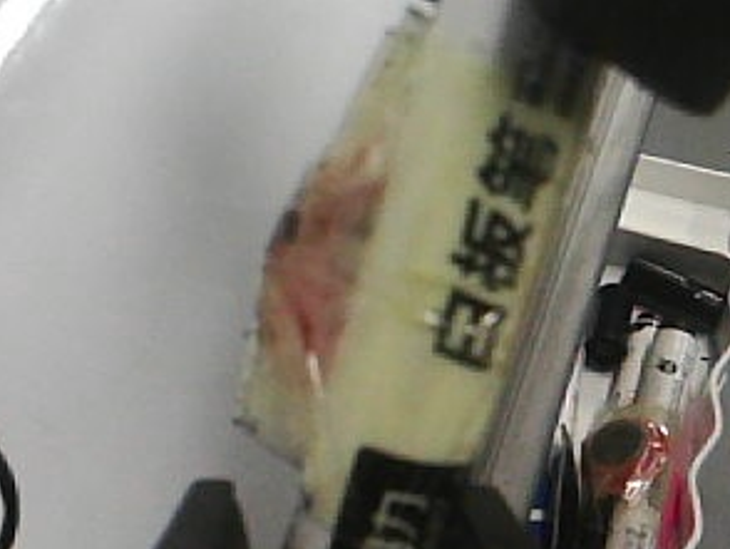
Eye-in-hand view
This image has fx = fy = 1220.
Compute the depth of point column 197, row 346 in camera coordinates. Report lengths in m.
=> 0.208 meters.
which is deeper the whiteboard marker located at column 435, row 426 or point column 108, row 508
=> Point column 108, row 508.
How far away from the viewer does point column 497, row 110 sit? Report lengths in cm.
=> 9.5 centimeters.
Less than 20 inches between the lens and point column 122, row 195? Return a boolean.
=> True
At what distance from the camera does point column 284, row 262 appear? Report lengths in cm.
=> 10.9 centimeters.
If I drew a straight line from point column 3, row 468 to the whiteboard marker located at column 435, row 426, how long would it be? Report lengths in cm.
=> 10.5 centimeters.
